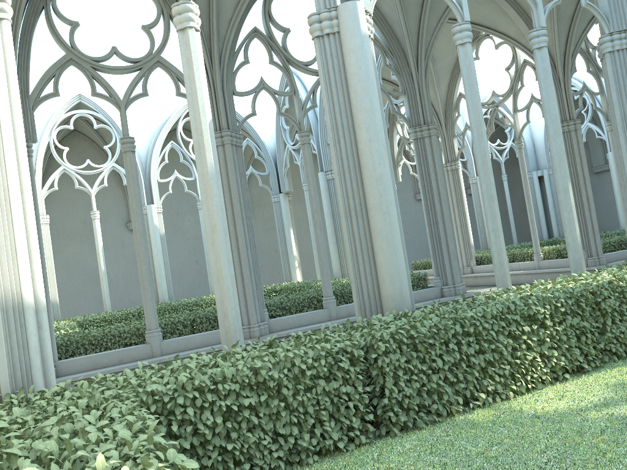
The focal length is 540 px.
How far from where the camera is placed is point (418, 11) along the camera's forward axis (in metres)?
11.4

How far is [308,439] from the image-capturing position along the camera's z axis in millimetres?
3900

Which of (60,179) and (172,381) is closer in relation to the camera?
(172,381)

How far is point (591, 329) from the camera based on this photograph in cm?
527

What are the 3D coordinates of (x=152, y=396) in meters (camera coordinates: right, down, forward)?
(-1.07, 1.08, 3.63)

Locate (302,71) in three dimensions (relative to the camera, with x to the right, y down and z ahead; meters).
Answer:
(-0.23, -3.29, 10.90)

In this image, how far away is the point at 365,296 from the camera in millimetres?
5456

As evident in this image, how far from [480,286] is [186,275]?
11529 millimetres

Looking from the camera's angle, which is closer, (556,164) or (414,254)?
(556,164)

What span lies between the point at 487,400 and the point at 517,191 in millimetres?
27664

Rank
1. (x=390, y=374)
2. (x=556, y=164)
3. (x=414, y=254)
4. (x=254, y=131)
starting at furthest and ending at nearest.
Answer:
(x=414, y=254) → (x=254, y=131) → (x=556, y=164) → (x=390, y=374)

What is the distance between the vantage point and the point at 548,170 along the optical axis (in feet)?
80.6

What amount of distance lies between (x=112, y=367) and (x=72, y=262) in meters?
13.1

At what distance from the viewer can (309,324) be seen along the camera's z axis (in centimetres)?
1018

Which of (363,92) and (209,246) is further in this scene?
(363,92)

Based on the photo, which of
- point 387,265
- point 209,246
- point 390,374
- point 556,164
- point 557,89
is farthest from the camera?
point 557,89

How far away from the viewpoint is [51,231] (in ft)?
65.6

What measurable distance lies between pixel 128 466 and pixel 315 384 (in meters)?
2.23

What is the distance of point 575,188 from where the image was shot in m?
13.7

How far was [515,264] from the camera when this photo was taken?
16.0 metres

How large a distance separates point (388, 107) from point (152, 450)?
453 inches

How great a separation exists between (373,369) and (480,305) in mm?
1308

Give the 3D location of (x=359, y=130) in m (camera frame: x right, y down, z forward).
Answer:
(0.46, -1.05, 5.45)
